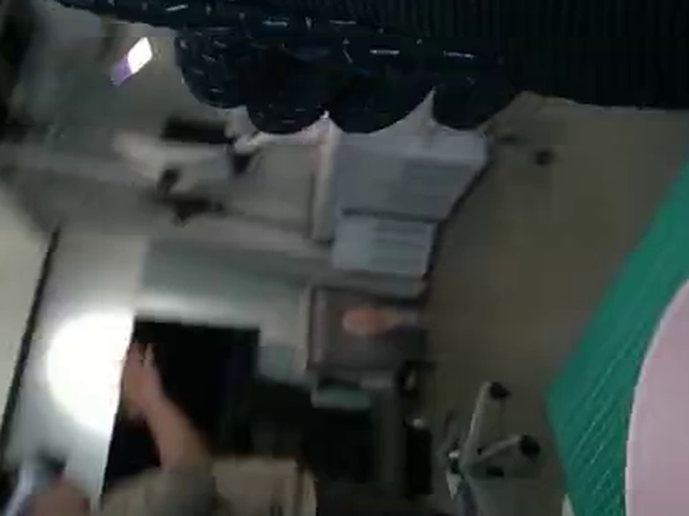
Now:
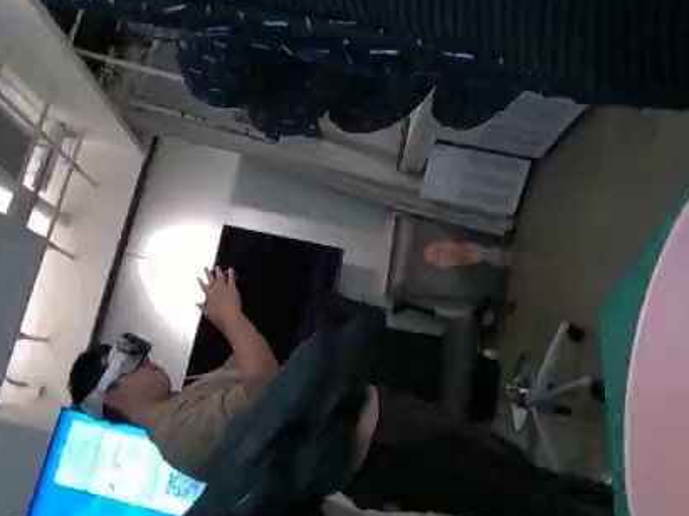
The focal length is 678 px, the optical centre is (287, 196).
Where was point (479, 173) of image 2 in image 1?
[388, 239]
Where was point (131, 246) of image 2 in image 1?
[36, 346]
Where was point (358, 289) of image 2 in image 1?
[279, 370]
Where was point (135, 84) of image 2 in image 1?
[32, 172]
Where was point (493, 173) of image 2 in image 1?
[400, 238]
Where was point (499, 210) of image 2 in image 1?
[410, 273]
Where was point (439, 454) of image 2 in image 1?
out of view
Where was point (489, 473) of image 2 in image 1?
out of view
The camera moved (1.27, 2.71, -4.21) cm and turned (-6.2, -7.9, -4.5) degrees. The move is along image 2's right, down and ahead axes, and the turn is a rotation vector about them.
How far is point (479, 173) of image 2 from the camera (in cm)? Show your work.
Match in image 1: (388, 239)
Lens distortion: small
Without the rotation = (388, 239) rotated by (6.2, 7.9, 4.5) degrees = (485, 177)
Disparity in x = 485 − 479 = 6 px, too small to triangulate
Estimated depth ≈ 384.9 cm
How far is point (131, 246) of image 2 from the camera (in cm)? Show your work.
Match in image 1: (36, 346)
Lens distortion: small
Without the rotation = (36, 346) rotated by (6.2, 7.9, 4.5) degrees = (133, 251)
Disparity in y = 251 − 246 = 5 px, too small to triangulate
Estimated depth ≈ 435.1 cm
